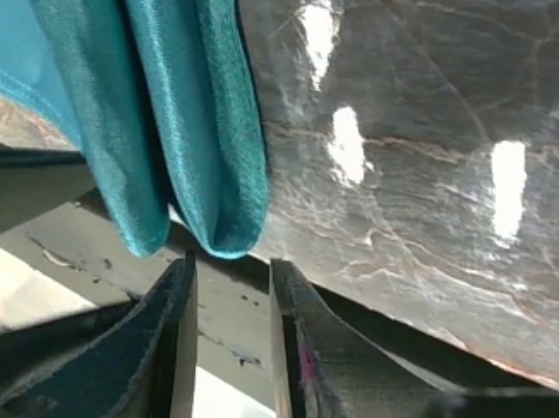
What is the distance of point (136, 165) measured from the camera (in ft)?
0.47

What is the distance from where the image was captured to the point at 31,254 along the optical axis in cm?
38.4

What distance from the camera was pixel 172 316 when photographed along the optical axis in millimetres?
110

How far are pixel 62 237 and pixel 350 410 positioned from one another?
0.28 m

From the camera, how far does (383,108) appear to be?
0.12 m

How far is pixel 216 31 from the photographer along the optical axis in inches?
4.96

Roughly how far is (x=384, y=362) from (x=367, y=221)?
0.07 meters

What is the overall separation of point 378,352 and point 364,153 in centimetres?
5.1

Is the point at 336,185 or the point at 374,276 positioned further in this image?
the point at 374,276

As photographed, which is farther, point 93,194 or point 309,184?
point 93,194

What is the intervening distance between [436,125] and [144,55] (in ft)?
0.18

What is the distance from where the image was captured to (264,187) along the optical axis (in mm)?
160

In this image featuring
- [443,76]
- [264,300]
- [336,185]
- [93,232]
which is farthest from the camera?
[93,232]

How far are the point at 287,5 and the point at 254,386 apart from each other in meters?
0.23

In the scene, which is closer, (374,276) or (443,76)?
(443,76)

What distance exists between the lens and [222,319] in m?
0.27

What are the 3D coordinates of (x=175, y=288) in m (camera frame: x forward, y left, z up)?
(0.123, 0.019, -0.015)

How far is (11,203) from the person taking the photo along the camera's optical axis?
6.48 inches

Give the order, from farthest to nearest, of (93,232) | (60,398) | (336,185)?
(93,232) → (336,185) → (60,398)

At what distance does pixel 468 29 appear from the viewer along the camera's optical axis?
0.10 metres

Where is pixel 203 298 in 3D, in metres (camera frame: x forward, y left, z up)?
(0.266, 0.030, -0.035)

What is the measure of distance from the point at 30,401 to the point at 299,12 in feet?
0.25

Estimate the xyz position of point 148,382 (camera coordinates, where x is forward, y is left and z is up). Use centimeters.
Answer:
(8.8, 1.7, -2.3)
